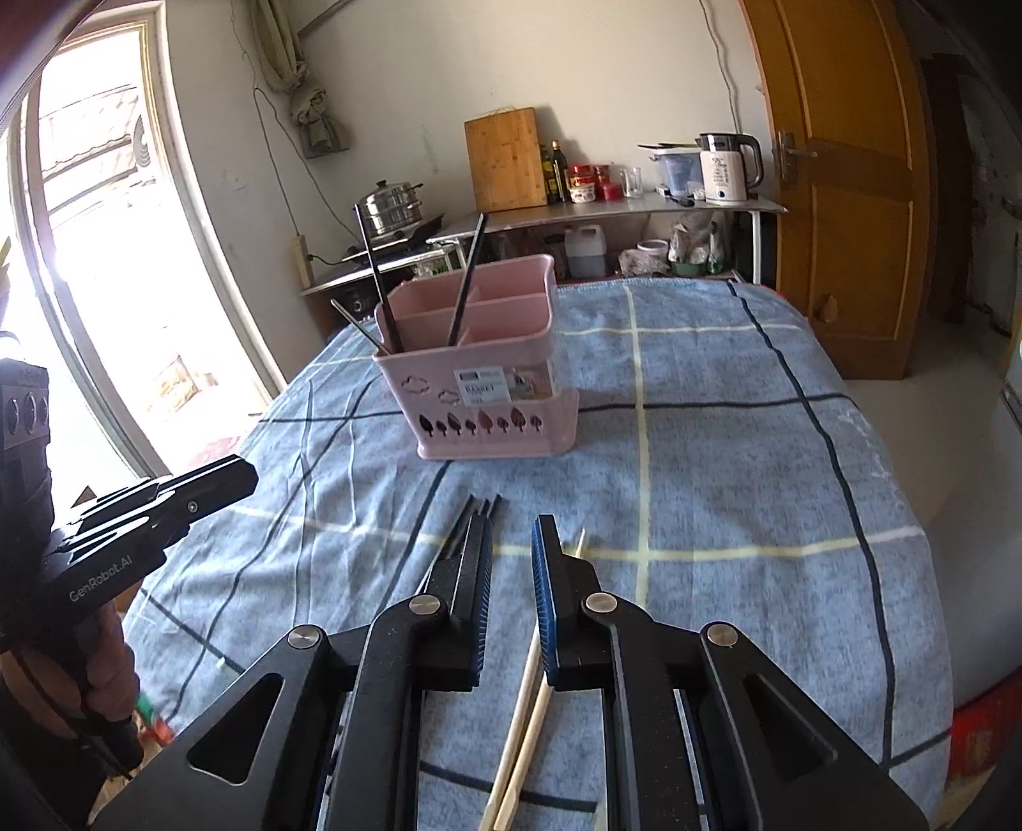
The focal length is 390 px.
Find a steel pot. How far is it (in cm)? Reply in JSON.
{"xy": [391, 209], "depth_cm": 132.3}
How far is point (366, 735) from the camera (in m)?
0.043
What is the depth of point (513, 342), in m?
0.269
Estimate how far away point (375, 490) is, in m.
0.343
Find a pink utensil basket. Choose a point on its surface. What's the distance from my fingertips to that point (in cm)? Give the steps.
Where the fingertips would meet: pixel (511, 537), depth ≈ 12.9 cm
Pink utensil basket: pixel (487, 396), depth ≈ 30.7 cm
Forward = object depth − fingertip depth = 30.7 − 12.9 = 17.8 cm
Right of the fingertips ≈ -1.7 cm
Down from the fingertips ≈ -6.2 cm
Straight-line distance = √(forward² + right² + down²) = √(17.8² + (-1.7)² + (-6.2)²) = 18.9 cm
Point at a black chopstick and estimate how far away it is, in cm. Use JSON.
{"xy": [388, 316], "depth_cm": 32.5}
